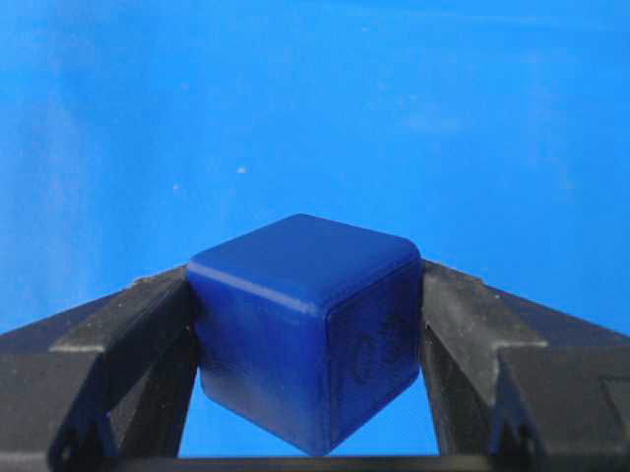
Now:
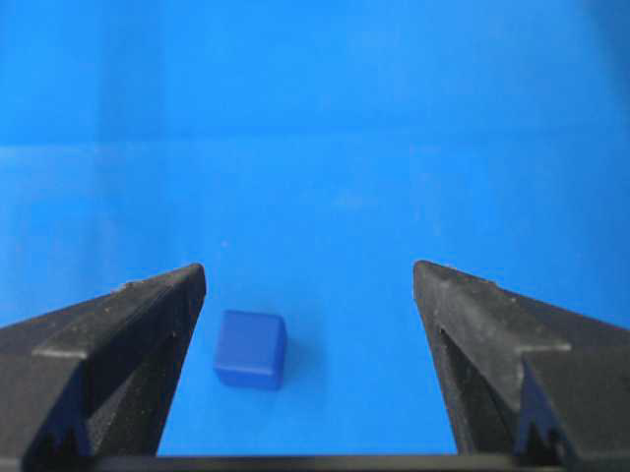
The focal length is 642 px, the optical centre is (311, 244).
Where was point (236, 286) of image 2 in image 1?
hidden
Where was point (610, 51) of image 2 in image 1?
out of view
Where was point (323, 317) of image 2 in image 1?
hidden
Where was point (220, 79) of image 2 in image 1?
out of view
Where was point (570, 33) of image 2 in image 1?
out of view
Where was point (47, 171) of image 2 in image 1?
out of view
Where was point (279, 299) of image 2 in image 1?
hidden
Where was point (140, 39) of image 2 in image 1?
out of view
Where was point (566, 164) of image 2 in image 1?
out of view
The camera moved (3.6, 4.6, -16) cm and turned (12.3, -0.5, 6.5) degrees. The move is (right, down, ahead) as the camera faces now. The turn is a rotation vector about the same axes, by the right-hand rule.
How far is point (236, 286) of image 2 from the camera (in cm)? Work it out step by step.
Same point in image 1: hidden, so can't triangulate
Depth by eye ≈ 44.9 cm
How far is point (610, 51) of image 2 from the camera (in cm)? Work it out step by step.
Same point in image 1: out of view, so can't triangulate
Depth by eye ≈ 53.8 cm
